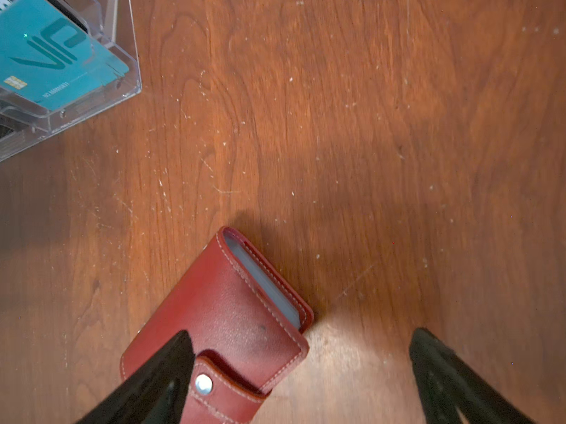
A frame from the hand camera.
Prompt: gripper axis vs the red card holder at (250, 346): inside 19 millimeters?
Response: Nope

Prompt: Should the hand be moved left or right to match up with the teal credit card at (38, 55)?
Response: Going by the photo, left.

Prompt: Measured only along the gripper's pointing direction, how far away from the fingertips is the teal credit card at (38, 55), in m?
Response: 0.122 meters ahead.

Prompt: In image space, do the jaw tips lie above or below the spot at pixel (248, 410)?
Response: In the photo, the jaw tips are above the spot at pixel (248, 410).

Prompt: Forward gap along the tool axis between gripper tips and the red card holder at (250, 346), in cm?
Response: Roughly 1.6 centimeters.

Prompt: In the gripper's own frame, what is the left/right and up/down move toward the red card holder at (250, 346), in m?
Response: Go 0.024 meters left and 0.025 meters down.

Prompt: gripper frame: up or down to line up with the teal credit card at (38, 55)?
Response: Move the gripper up.

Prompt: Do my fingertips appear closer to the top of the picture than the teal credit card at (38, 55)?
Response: Nope.

